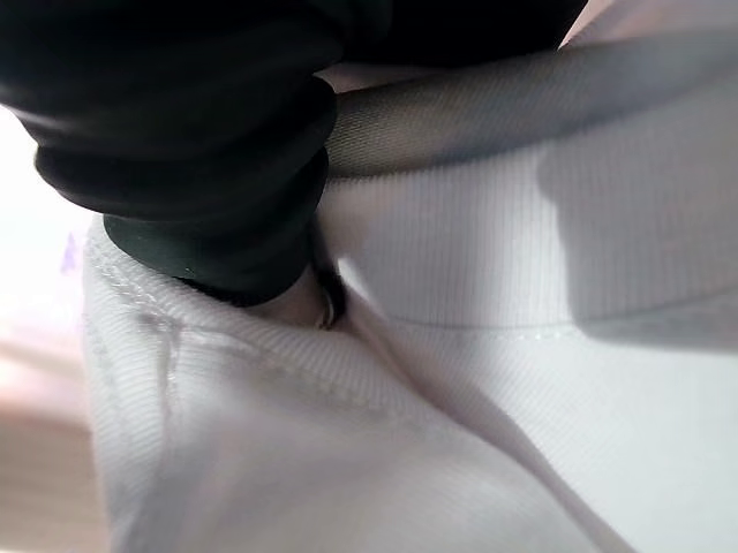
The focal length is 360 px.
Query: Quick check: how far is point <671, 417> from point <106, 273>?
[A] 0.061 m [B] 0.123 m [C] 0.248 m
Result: [B] 0.123 m
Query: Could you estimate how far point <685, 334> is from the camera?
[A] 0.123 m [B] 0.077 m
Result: [B] 0.077 m
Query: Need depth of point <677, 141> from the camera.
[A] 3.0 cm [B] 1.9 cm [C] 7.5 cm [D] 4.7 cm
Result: [C] 7.5 cm
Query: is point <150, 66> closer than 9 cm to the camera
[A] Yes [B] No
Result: [A] Yes
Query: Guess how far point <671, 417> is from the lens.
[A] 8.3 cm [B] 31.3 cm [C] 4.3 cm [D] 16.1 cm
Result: [A] 8.3 cm
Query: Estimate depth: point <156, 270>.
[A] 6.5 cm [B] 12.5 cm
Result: [A] 6.5 cm
